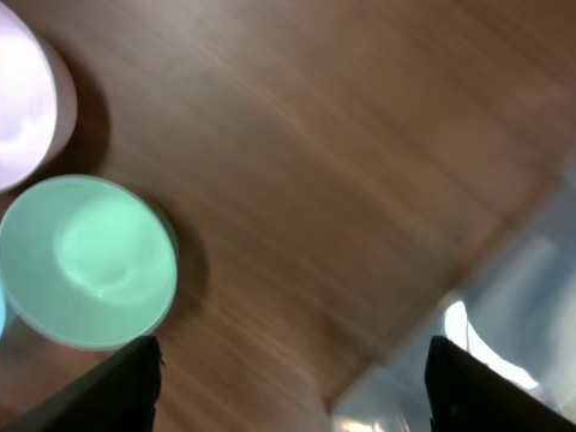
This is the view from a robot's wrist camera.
Along the approach vector, what's the offset from the TCP to the green bowl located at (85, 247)?
a) 18.3cm
b) 25.8cm
c) 36.4cm
-> a)
How far do I shift left or right to line up with the green bowl?
a) left: 15.9cm
b) right: 15.9cm
-> a)
